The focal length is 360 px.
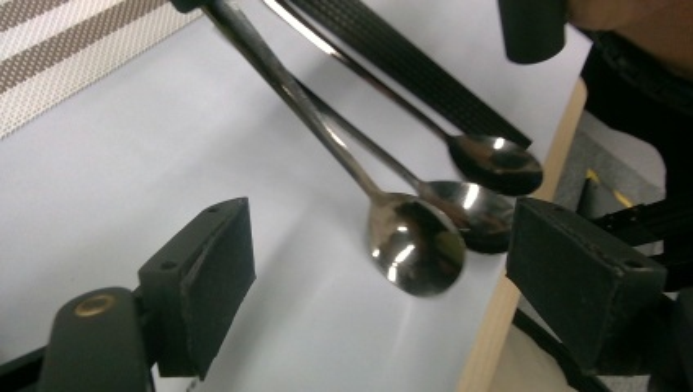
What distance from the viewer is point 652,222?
1.05 m

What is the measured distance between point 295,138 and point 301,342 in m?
0.09

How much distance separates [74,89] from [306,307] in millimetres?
130

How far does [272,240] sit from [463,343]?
0.315 feet

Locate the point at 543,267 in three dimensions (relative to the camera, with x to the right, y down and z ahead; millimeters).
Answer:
(47, 17, 85)

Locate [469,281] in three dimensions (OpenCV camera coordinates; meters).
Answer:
(0.059, 0.042, 0.171)

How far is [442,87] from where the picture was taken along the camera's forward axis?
21.1 centimetres

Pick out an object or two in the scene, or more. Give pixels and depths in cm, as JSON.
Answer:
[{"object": "black strip", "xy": [409, 61], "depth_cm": 21.1}]

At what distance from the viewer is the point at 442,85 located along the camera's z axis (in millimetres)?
212

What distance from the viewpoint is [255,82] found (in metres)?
0.17

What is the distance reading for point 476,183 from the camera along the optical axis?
0.19 meters

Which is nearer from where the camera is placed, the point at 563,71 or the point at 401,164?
the point at 401,164

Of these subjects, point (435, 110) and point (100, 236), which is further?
point (435, 110)

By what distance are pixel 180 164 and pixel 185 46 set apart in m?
0.06

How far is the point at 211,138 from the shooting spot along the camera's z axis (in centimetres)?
15.5

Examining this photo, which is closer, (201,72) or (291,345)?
(291,345)

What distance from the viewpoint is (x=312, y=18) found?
20.1 centimetres

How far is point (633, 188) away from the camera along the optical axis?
4.614 feet
